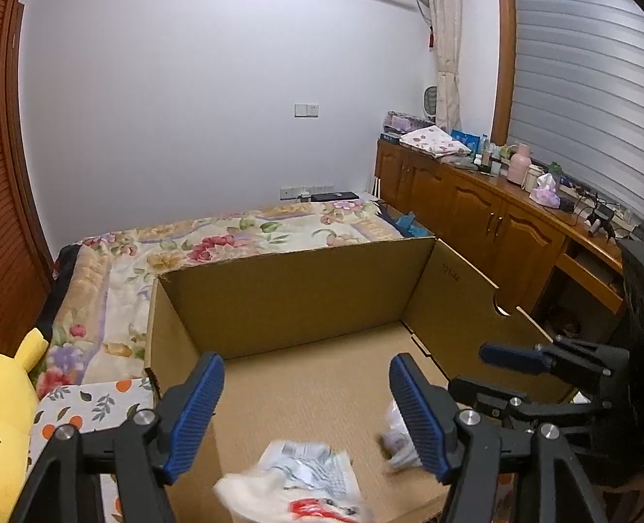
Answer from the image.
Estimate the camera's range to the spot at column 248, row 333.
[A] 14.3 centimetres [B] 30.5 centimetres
B
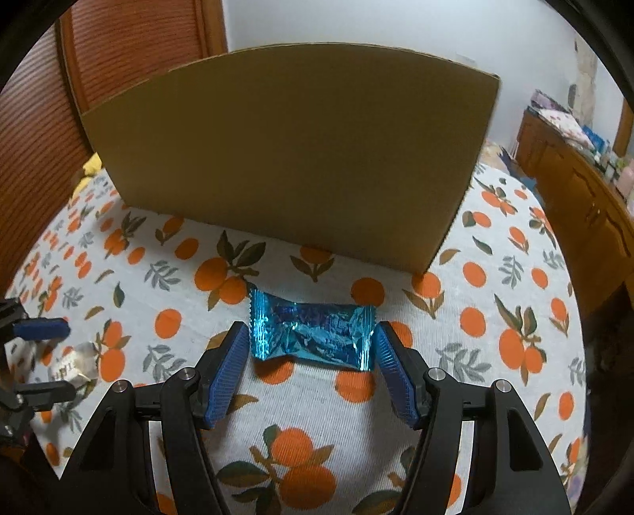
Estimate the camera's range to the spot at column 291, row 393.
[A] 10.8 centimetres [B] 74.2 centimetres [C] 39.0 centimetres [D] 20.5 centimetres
A
